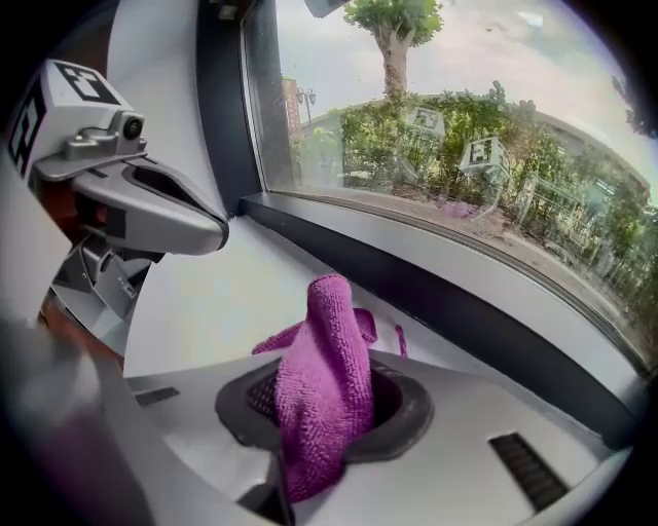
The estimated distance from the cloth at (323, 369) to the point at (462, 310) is 9.9 cm.
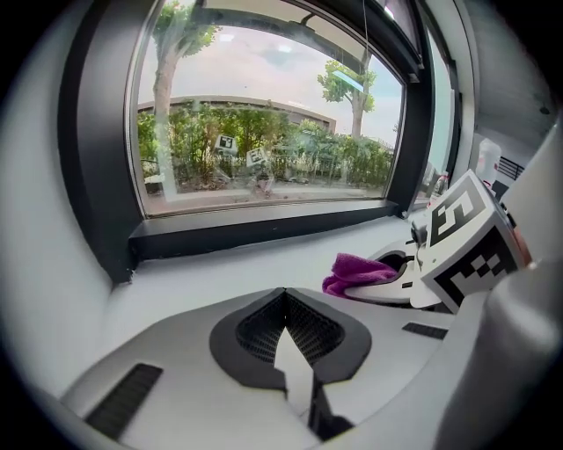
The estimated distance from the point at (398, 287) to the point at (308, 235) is 22.2 cm.
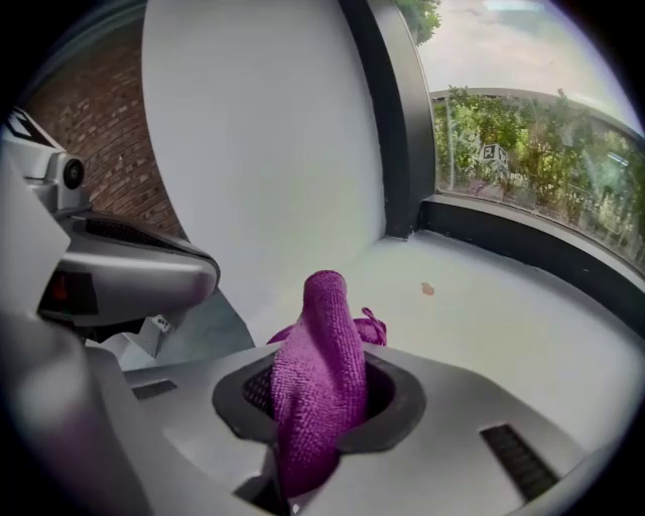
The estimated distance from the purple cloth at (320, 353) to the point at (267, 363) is 2.8 cm.
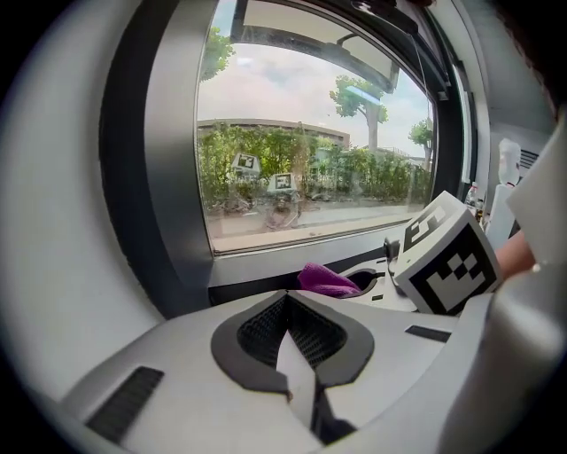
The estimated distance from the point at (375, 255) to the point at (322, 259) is 13.6 cm.
